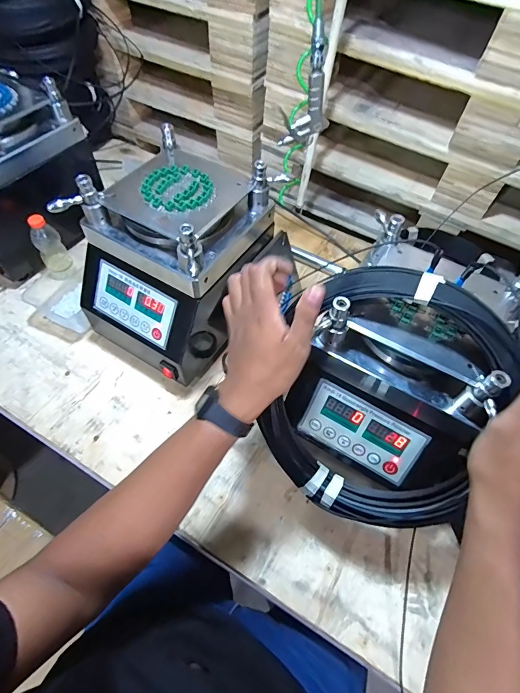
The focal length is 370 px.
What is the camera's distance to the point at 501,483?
30.3 cm

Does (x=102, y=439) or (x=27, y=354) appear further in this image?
(x=27, y=354)

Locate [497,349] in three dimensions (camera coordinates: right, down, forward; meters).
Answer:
(0.239, 0.003, 0.366)

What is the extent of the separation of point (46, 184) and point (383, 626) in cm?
96.4

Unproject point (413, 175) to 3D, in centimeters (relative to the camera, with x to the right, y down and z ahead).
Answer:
(37.8, -42.1, 90.7)

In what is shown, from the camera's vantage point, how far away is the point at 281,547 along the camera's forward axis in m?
0.545

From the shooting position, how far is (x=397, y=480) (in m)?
0.478

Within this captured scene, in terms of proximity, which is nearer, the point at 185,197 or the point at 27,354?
the point at 185,197

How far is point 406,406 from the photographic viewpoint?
0.551 metres

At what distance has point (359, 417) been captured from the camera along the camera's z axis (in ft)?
1.585

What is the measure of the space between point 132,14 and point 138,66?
17.7 cm

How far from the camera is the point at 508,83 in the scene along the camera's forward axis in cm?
65.1

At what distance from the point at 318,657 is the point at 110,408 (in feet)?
1.620

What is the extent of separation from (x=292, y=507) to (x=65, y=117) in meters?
0.829

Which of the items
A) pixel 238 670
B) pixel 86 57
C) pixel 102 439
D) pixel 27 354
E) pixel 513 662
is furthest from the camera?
pixel 86 57

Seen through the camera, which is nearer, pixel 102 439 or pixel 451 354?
pixel 451 354

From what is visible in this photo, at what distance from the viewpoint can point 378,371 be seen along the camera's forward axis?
0.439m

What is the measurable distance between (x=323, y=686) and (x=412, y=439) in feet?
1.124

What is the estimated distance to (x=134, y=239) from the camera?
554 millimetres

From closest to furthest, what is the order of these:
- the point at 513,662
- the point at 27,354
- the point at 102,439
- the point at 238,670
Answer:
the point at 513,662
the point at 238,670
the point at 102,439
the point at 27,354

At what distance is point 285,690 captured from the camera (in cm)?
42.5

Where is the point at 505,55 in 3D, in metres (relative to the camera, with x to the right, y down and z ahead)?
(0.422, -0.499, 0.630)

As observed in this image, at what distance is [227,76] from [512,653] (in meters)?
1.162
